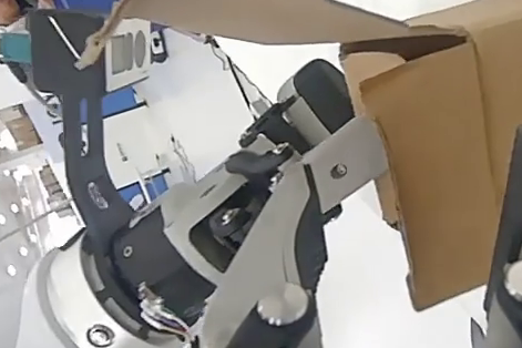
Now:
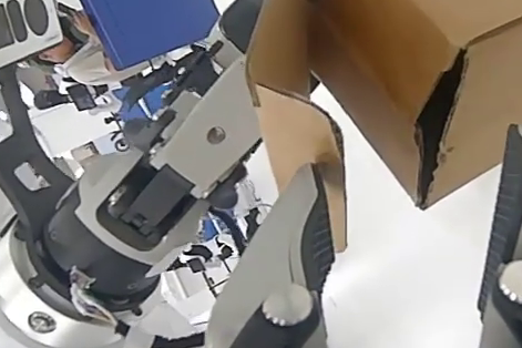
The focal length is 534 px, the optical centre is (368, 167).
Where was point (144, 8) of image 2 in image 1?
out of view
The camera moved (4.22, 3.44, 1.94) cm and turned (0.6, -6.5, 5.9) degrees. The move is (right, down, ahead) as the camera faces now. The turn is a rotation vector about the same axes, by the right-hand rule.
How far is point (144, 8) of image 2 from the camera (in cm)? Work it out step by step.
Match in image 1: out of view, so can't triangulate
Estimated depth ≈ 117.3 cm
